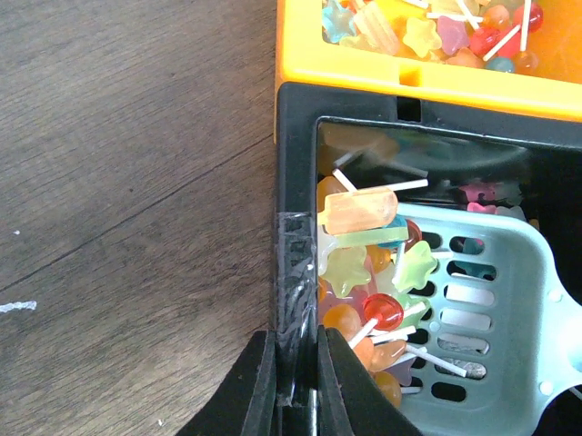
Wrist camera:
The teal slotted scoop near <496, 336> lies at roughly 142mm from the camera.
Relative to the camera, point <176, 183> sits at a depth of 157mm.
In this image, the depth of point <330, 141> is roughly 104mm.
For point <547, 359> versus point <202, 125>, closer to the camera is point <547, 359>.
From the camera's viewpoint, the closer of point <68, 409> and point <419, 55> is point <68, 409>.
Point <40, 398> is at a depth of 134mm.
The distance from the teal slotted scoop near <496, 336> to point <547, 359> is 18mm.
